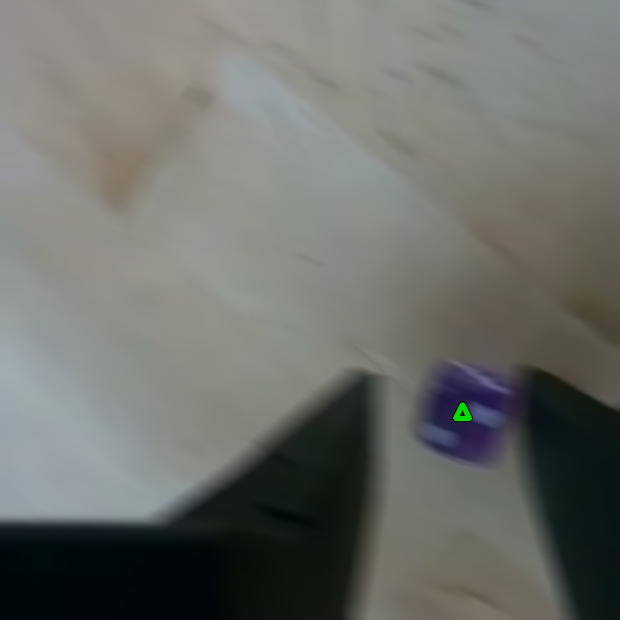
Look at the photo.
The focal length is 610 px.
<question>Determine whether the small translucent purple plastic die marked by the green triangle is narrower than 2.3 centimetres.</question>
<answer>Yes</answer>
